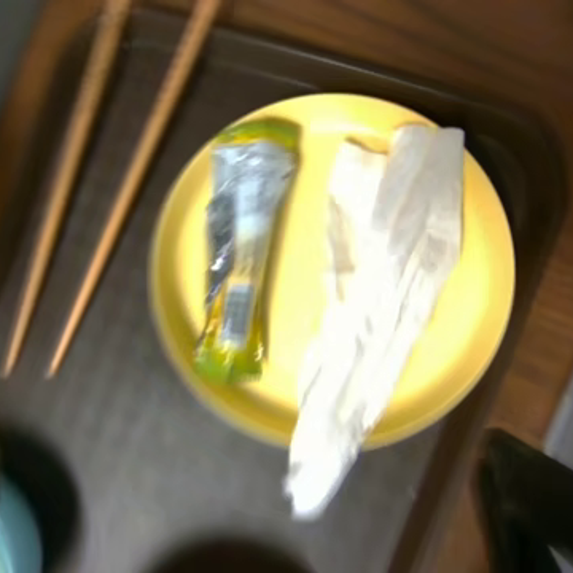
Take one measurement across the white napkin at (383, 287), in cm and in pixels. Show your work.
True size ≈ 16.8 cm
Edge pixels: (357, 455), (408, 126)
Size in pixels = sqrt((408 - 357)^2 + (455 - 126)^2) = 333 px
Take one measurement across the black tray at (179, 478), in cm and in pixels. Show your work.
True size ≈ 30.3 cm
Edge pixels: (2, 230), (488, 410)
Size in pixels = sqrt((488 - 2)^2 + (410 - 230)^2) = 518 px
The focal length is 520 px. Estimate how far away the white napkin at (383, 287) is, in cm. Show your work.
Depth = focal length * true size / size in pixels = 520 * 16.8 / 333 = 26.2 cm
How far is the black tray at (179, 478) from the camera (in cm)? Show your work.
Depth = focal length * true size / size in pixels = 520 * 30.3 / 518 = 30.4 cm
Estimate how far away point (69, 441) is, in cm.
31.4
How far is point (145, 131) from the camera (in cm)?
31.2
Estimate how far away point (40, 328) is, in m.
0.32
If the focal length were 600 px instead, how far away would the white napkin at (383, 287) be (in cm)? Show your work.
Depth = focal length * true size / size in pixels = 600 * 16.8 / 333 = 30.3 cm
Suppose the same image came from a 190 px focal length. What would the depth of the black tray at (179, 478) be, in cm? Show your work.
Depth = focal length * true size / size in pixels = 190 * 30.3 / 518 = 11.1 cm
